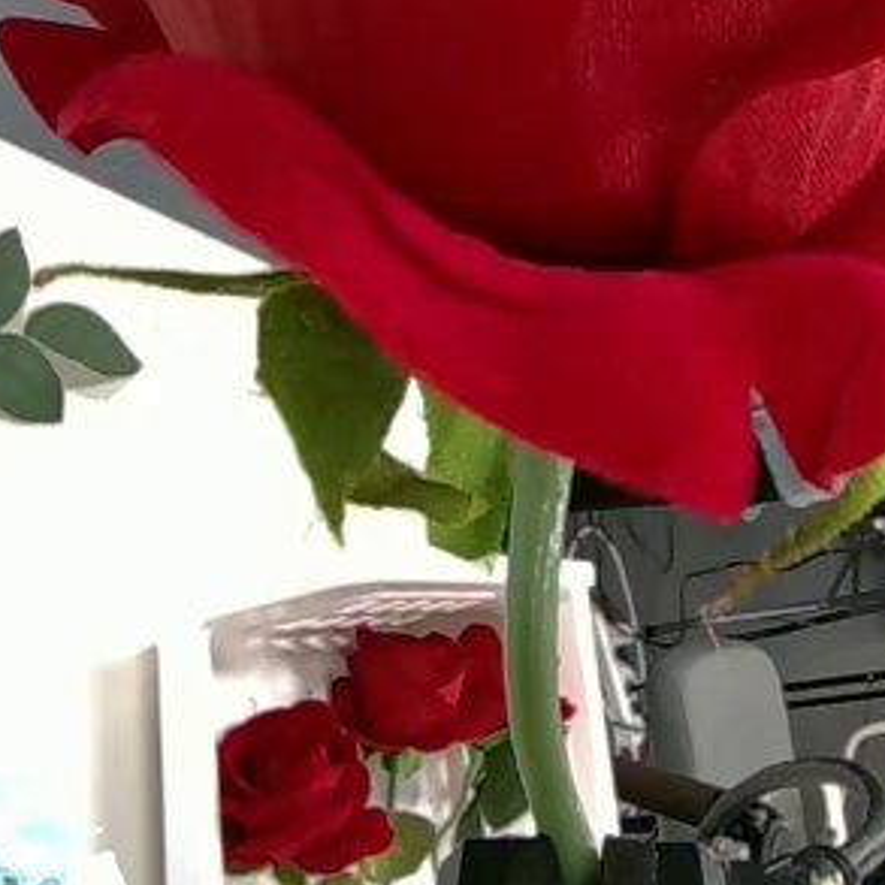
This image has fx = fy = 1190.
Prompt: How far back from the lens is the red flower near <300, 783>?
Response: 54.4 centimeters

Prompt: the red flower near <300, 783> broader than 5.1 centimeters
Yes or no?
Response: Yes

